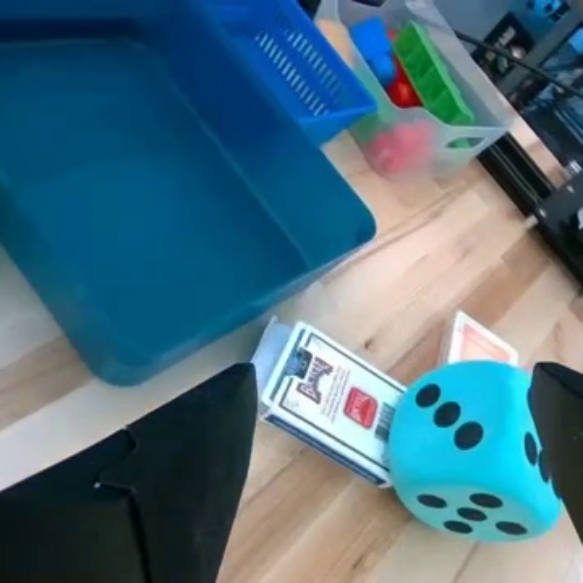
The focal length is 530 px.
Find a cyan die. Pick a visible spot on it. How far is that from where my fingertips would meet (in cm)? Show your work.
Where the fingertips would meet: pixel (403, 388), depth ~ 11.0 cm
Cyan die: pixel (475, 486), depth ~ 26.8 cm
Ahead = object depth - fingertip depth = 26.8 - 11.0 = 15.8 cm
Right of the fingertips ~ 5.2 cm
Down from the fingertips ~ 7.8 cm
Distance = sqrt(ahead**2 + right**2 + down**2) = sqrt(15.8**2 + 5.2**2 + 7.8**2) = 18.4 cm
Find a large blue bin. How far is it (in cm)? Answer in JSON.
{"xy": [174, 212], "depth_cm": 34.5}
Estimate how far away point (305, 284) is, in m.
0.33
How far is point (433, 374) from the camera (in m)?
0.33
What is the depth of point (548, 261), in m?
0.59
